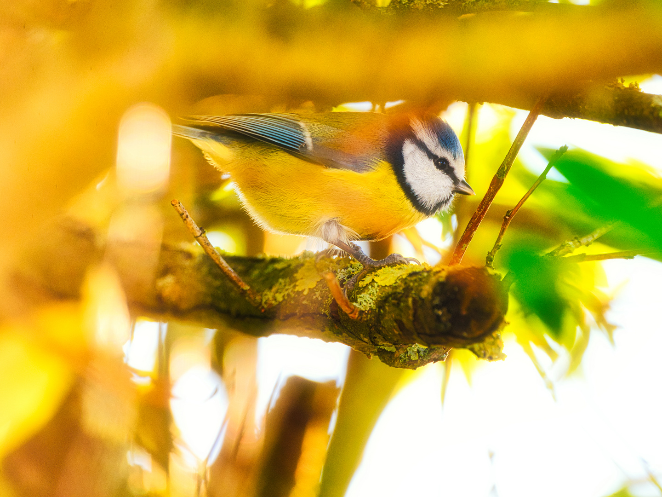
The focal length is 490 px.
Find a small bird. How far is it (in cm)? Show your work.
Position in the image: (337, 170)
Endpoints: (173, 130), (469, 186)
Size in pixels = √((469 − 173)² + (186 − 130)²) = 301 px
True size ≈ 10.3 cm
Depth = focal length × true size / size in pixels = 490 × 10.3 / 301 = 16.8 cm
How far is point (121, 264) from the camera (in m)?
0.176
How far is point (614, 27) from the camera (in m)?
0.118
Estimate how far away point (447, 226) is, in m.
0.180
